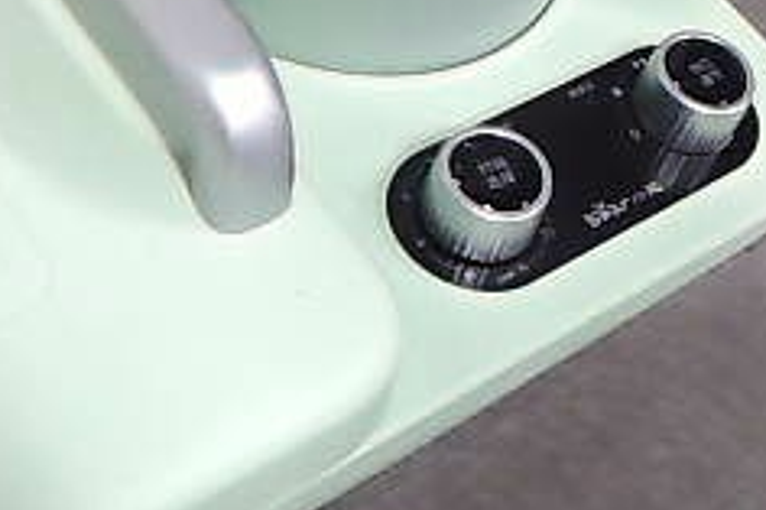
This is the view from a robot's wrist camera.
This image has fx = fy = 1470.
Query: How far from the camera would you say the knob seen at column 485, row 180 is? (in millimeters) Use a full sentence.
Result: Relative to the camera, the knob seen at column 485, row 180 sits at a depth of 394 millimetres.
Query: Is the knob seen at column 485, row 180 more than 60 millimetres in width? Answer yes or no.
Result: no
